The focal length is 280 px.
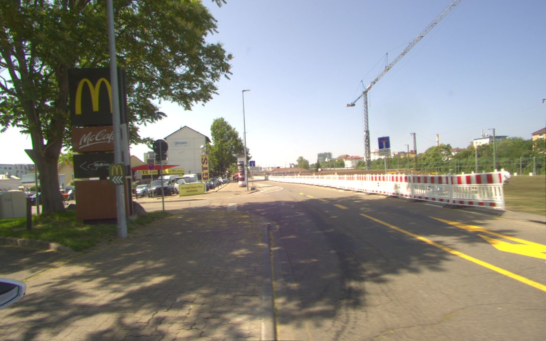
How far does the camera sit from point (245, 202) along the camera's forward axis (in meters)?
17.1

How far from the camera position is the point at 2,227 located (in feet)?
26.8

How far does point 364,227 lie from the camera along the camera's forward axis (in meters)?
7.31

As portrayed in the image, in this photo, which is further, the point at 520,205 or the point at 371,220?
the point at 520,205

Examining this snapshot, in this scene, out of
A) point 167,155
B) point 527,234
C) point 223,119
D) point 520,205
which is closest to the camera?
point 527,234

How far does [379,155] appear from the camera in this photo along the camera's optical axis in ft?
48.1

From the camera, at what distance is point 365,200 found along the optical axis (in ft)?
43.5

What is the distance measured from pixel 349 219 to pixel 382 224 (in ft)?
4.34

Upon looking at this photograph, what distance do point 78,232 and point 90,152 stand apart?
2487 millimetres

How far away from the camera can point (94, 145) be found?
8013 millimetres

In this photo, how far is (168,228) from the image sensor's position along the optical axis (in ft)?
26.5

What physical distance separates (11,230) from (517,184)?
43.2ft

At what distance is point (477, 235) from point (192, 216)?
8.71 meters

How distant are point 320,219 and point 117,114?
21.1 ft

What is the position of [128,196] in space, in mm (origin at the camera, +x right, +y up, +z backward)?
(-4204, -578, -8081)

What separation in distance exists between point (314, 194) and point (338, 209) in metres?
7.97

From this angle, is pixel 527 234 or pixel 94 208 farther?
pixel 94 208

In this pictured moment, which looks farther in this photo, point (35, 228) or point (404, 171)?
point (404, 171)

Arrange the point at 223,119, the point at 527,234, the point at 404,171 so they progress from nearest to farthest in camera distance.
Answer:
the point at 527,234 → the point at 404,171 → the point at 223,119

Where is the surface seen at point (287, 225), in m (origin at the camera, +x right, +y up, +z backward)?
(0.43, -1.49, -8.78)

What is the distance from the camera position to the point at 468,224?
6840 mm

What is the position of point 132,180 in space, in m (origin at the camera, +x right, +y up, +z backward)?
(-4.24, -0.13, -8.41)

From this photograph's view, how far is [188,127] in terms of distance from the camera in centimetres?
7476
